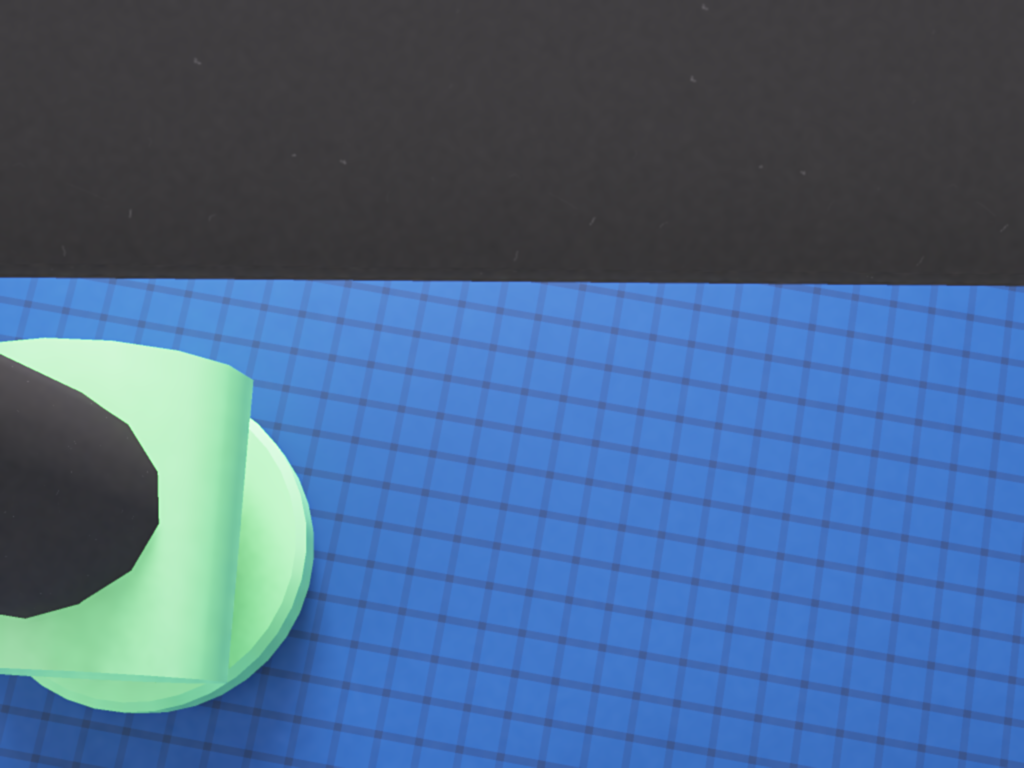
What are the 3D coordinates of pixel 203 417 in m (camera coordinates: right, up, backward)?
(-0.115, -0.013, -0.558)

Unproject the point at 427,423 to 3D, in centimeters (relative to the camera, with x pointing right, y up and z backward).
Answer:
(-3.9, -1.8, -69.2)

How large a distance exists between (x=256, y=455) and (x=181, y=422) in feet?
0.34

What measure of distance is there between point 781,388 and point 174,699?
306 mm

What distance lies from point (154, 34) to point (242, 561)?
511 mm

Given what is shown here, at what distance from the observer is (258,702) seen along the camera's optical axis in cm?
66.3

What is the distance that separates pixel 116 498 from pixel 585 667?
0.25 meters

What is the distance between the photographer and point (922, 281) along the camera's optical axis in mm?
207

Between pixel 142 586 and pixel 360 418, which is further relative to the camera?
pixel 360 418

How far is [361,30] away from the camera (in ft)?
0.50

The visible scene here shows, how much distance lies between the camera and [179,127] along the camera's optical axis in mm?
156

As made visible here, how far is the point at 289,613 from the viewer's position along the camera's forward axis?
64.4 centimetres

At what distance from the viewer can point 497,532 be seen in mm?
681

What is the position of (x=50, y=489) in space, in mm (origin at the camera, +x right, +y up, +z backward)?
(-143, -33, -463)

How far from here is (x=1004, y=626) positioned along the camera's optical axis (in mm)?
673

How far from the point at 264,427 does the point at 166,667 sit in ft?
0.58

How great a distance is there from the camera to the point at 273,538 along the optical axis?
644 mm

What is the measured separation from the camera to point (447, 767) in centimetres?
65.7

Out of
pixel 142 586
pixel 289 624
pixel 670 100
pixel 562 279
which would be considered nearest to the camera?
pixel 670 100

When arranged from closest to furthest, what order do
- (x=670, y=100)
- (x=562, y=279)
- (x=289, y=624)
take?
(x=670, y=100) → (x=562, y=279) → (x=289, y=624)

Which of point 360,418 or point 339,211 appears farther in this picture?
point 360,418

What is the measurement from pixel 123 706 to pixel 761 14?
0.54 m

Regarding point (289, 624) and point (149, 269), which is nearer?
point (149, 269)
